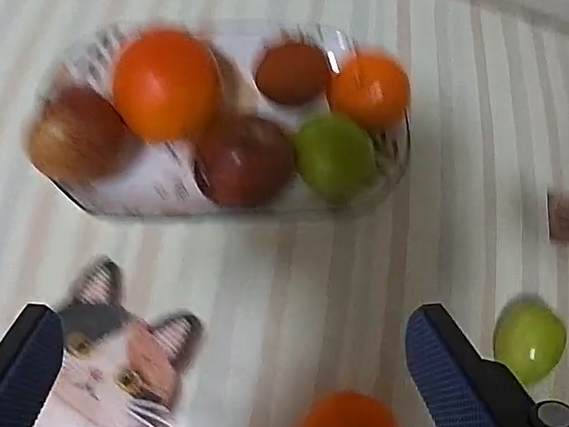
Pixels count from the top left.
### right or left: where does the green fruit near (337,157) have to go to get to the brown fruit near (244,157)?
left

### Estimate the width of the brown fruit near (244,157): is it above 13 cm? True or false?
False

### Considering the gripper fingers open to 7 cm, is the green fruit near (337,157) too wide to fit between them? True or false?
False

